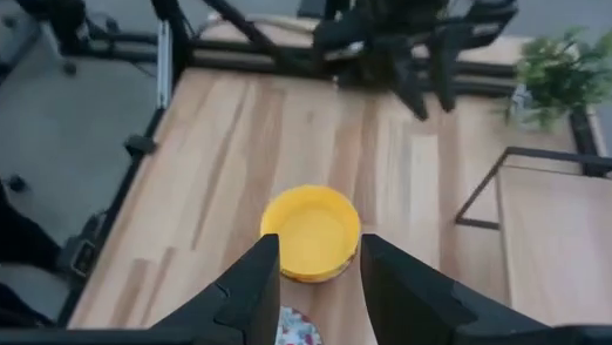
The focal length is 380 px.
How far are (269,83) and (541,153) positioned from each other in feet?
1.535

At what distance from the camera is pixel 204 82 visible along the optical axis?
0.747 m

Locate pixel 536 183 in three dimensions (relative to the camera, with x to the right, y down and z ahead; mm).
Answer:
(263, 13, 449)

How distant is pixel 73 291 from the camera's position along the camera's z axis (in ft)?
1.697

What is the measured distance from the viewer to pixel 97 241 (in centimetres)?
55.8

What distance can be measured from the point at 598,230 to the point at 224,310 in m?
0.484

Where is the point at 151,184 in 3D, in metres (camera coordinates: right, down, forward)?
(-0.256, 0.020, 0.619)

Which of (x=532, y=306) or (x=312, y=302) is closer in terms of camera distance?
(x=532, y=306)

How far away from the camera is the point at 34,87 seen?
5.324ft

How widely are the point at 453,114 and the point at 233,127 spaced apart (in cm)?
39.6

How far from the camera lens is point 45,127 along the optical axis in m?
1.496

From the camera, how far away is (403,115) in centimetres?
70.1

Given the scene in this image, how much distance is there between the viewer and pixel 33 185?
1.341 metres

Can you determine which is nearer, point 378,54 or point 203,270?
point 378,54

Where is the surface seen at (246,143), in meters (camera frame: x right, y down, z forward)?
(-0.104, -0.050, 0.666)

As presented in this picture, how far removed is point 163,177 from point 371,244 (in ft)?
1.926

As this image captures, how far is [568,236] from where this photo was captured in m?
0.415

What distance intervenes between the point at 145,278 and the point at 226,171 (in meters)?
0.208

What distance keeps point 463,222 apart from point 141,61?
26.73 inches

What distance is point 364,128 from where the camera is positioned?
68.4cm

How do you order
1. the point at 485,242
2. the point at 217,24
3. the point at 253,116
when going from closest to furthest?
the point at 485,242 < the point at 253,116 < the point at 217,24

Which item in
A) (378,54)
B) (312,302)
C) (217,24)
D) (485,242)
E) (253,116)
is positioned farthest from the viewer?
(217,24)

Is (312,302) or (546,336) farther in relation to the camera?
(312,302)
